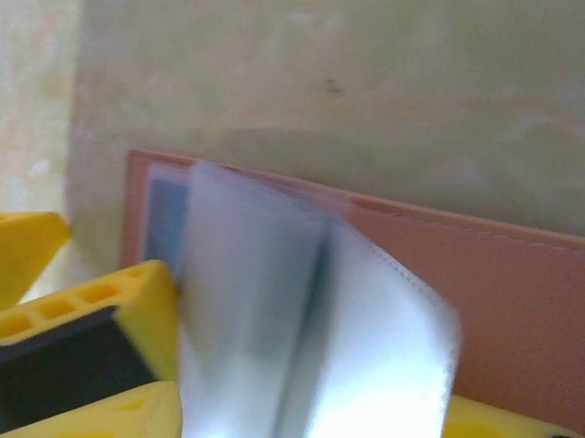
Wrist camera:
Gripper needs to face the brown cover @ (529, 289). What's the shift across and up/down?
0.050m right, then 0.027m up.
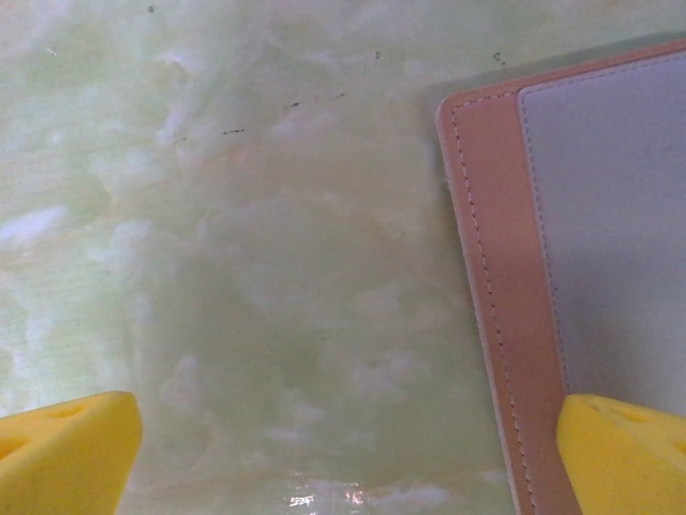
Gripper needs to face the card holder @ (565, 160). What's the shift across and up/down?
0.049m right, then 0.045m up.
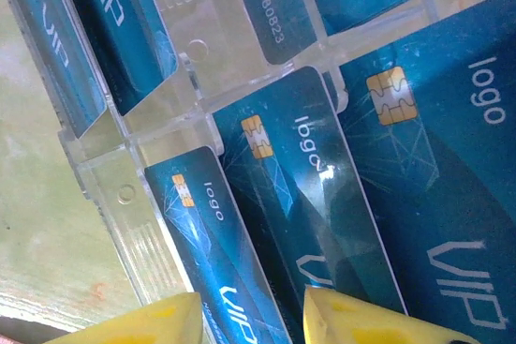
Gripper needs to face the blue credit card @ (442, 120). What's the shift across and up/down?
0.036m right, then 0.050m up.
